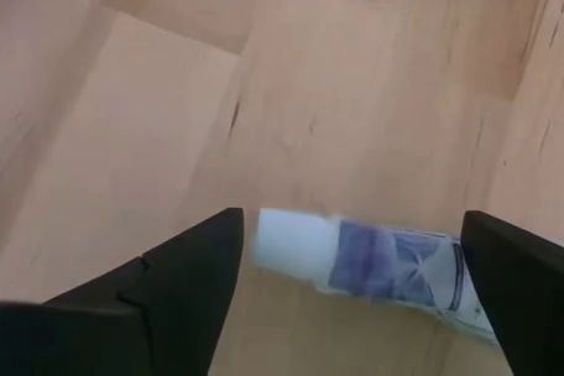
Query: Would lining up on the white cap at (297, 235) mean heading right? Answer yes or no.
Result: no
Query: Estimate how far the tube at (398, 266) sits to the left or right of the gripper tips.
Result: right: 0.8 centimetres
